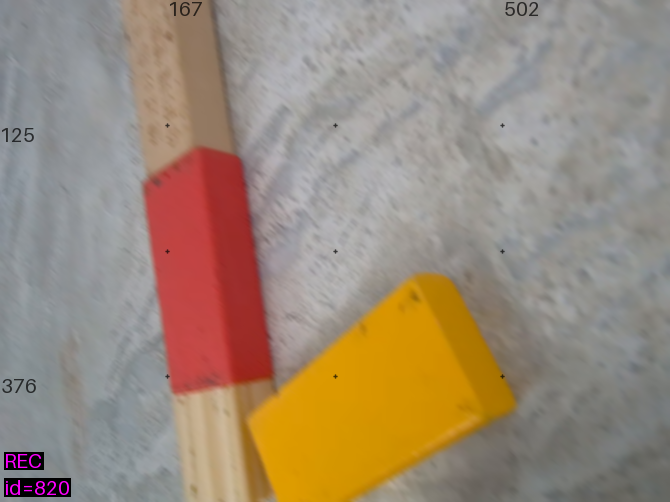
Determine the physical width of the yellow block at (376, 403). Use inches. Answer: Approximately 1.1 inches
